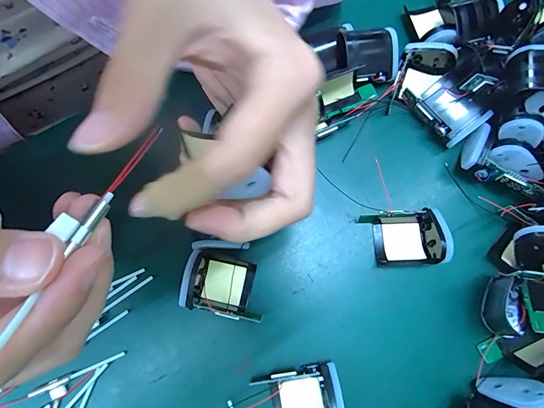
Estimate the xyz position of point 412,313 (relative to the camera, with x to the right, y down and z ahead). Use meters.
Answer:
(0.095, 0.073, 0.220)

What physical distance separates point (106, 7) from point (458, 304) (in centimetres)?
28.6

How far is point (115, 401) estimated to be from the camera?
0.20 m

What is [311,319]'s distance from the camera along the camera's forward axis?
8.47 inches

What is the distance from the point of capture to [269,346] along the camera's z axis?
8.28 inches

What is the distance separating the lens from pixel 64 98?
0.27m

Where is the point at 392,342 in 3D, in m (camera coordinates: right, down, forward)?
(0.079, 0.091, 0.215)

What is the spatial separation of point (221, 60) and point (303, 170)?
5.1 cm

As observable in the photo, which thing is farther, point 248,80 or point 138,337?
point 138,337

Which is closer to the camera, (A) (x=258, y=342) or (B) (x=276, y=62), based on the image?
(B) (x=276, y=62)

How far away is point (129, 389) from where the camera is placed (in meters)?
0.20

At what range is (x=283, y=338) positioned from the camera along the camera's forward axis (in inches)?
8.34

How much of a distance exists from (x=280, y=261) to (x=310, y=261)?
0.069 feet

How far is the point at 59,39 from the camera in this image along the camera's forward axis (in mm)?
200

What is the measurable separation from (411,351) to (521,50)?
205 millimetres

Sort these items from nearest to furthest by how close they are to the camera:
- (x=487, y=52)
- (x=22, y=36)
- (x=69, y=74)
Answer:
(x=22, y=36)
(x=487, y=52)
(x=69, y=74)

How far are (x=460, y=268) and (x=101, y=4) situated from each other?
27.5cm

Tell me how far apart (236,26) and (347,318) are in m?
0.18

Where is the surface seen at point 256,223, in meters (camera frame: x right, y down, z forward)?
(-0.006, 0.008, 0.133)

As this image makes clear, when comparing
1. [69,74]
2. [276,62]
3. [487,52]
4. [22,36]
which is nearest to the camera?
[276,62]

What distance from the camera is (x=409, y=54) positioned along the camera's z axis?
0.23m

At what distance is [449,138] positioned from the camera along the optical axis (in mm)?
223

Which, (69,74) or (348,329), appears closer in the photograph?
(348,329)
